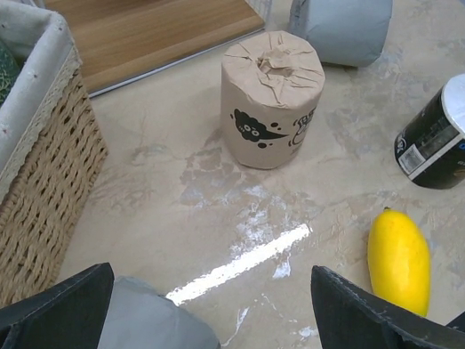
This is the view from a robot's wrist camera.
In relation to the tan printed roll seen at [272, 71], is the grey paper towel roll seen at [345, 30] right or left in the image?
right
Should the yellow mango seen at [398, 251] be slid right or left to be centred horizontally, assuming the camera doesn't move?
left
Which vertical direction in the frame gets the tan printed roll seen at [272, 71] over to the yellow mango seen at [398, 251]?
down
